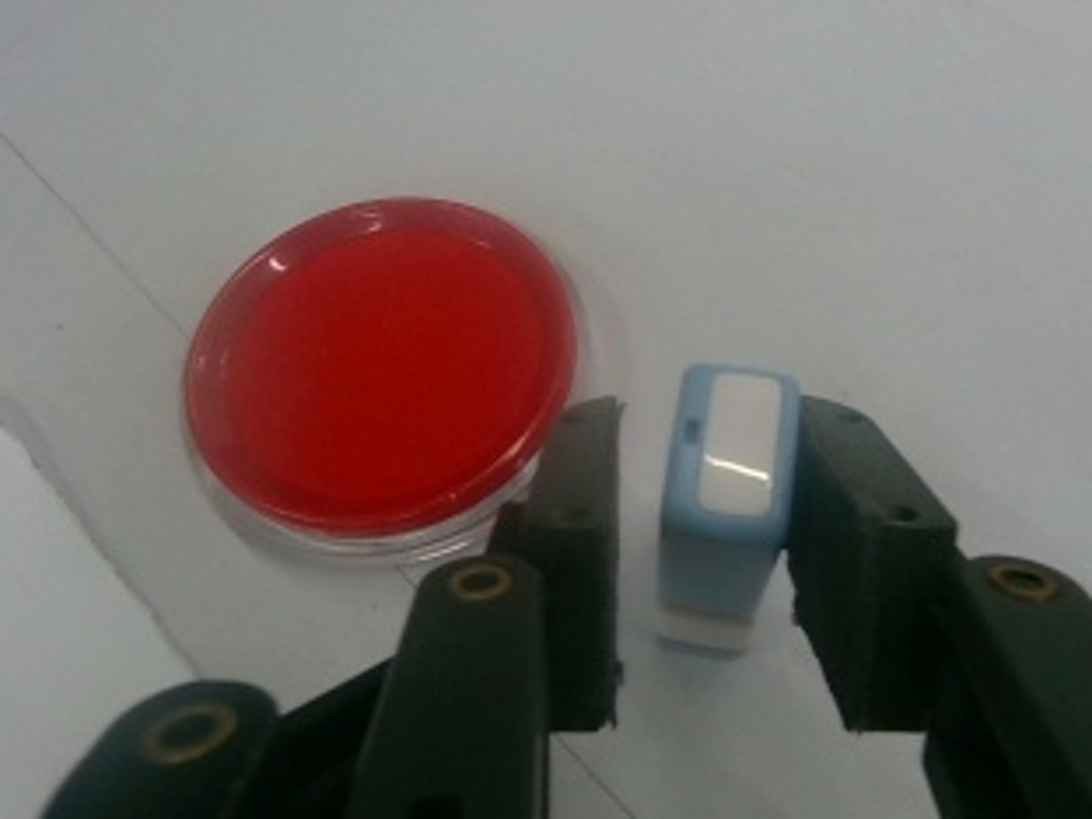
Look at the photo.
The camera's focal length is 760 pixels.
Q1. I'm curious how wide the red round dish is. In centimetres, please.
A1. The red round dish is roughly 7.5 cm across.

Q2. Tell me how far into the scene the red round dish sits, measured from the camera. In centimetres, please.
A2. From the look of it, the red round dish is 15.0 cm from the camera.

